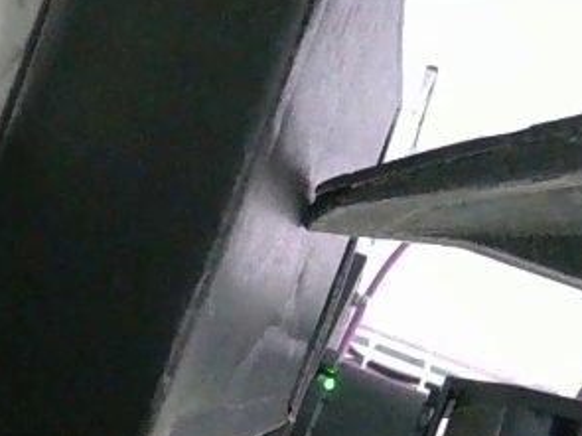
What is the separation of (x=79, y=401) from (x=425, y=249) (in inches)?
27.16

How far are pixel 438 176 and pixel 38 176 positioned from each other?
0.202ft

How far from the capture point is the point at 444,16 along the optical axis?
0.630 m

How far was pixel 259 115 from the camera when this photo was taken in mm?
87

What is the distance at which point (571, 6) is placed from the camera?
0.599 meters

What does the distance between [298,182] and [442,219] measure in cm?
3.4

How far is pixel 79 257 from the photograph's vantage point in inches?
3.38

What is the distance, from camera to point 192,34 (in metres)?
0.087

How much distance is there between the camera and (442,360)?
759 millimetres

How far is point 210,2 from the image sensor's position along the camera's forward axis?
0.088 metres

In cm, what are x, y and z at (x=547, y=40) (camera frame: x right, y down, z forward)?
(16.7, -11.6, 61.8)

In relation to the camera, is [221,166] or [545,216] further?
[545,216]

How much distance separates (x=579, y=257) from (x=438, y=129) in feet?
1.766

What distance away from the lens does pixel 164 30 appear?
0.087m

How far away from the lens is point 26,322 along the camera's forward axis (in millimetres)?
85

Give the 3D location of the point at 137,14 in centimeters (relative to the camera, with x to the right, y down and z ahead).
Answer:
(-1.6, -2.0, 8.8)

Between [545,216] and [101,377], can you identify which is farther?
[545,216]

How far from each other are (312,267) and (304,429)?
0.995ft

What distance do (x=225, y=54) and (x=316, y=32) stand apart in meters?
0.011

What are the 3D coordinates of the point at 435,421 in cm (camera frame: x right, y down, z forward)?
(7.4, 10.7, 45.3)
